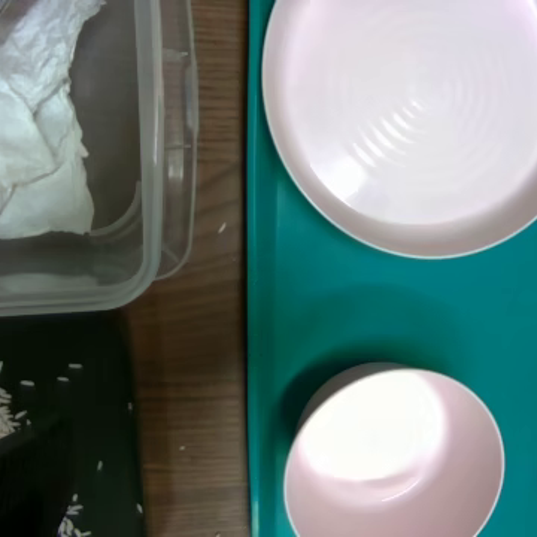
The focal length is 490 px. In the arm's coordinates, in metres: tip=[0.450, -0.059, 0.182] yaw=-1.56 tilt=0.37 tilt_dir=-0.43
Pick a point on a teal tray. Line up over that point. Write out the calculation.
Teal tray: at (524, 318)
Going straight down, the gripper lands at: (256, 292)
Error right in the picture ≈ 0.169 m
Error up in the picture ≈ -0.020 m
Picture right, in the arm's axes = (cos(yaw), sin(yaw)) = (cos(-1.56), sin(-1.56)) = (0.011, -1.000)
Picture up, in the arm's axes = (-sin(yaw), cos(yaw)) = (1.000, 0.011)
Move = error right × picture right + error up × picture up = 0.169 × (0.011, -1.000) + (-0.020) × (1.000, 0.011) = (-0.018, -0.169) m
New position = tip + move = (0.450, -0.059) + (-0.018, -0.169) = (0.432, -0.228) m
Length of the move = √((-0.018)² + (-0.169)²) = 0.170 m
Lined up to begin with (within 0.02 m)? 0.170 ≥ 0.02, so no
